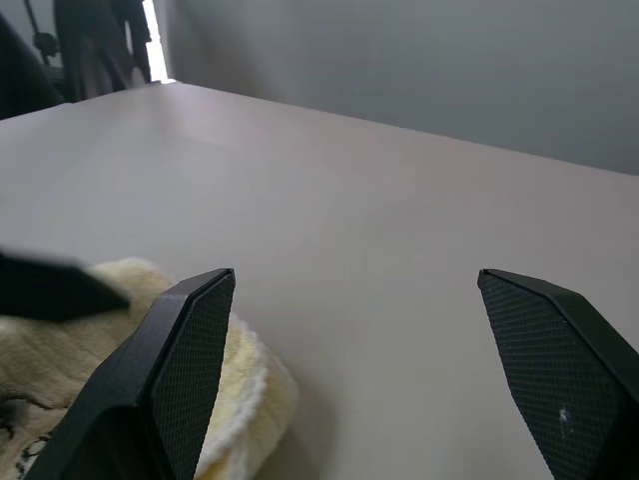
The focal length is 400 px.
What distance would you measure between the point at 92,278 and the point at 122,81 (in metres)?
0.843

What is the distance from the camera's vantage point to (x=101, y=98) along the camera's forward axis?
0.739m

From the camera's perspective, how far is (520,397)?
83 mm

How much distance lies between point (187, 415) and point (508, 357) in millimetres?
70

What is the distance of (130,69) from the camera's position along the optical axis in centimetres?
86.4

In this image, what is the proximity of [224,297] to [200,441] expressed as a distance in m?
0.032

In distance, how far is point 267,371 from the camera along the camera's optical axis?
0.166 m

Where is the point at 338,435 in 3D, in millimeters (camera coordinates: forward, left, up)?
(185, -12, -92)

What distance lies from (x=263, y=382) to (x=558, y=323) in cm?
12.0

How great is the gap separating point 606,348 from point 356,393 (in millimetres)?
157

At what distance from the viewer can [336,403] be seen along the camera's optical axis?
199mm

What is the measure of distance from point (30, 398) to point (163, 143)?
0.392 m

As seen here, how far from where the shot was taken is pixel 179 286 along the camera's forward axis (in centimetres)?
9.0

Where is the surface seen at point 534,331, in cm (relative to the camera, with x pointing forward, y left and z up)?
(7.8, -4.4, -1.8)

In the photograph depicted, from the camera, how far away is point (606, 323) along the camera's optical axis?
6.8 cm

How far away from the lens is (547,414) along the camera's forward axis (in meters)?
0.074

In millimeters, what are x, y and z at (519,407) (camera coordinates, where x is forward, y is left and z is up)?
(84, -45, -36)

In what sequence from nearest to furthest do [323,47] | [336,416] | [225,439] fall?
1. [225,439]
2. [336,416]
3. [323,47]

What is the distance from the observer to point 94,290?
0.157 meters

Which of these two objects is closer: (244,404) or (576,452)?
(576,452)

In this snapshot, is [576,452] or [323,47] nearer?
[576,452]

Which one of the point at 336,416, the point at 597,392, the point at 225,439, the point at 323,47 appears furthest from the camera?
the point at 323,47

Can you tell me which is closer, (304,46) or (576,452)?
(576,452)
